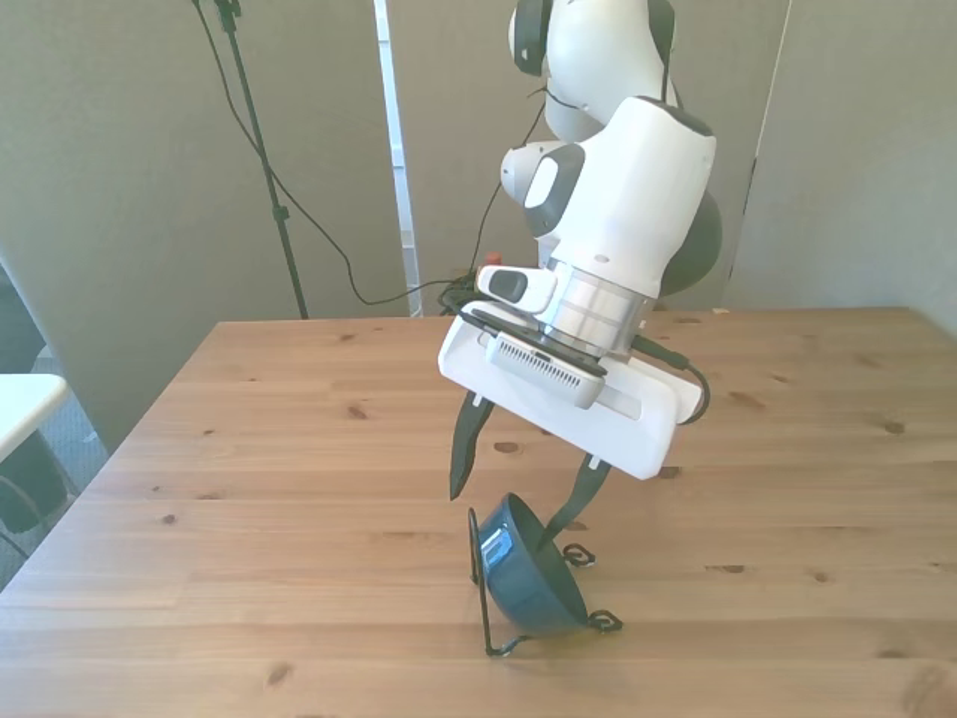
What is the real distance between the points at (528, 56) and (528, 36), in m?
0.03
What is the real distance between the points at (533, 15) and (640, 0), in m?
0.16
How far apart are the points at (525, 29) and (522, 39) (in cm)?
1.3
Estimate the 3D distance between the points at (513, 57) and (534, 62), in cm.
3.3
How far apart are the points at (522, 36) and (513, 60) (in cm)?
4.4
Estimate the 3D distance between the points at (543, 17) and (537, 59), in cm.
4.8
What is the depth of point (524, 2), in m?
0.74
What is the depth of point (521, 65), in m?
0.78
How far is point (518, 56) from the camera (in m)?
0.77
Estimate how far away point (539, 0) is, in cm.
71.5
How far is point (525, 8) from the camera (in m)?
0.73
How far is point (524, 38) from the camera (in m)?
0.74
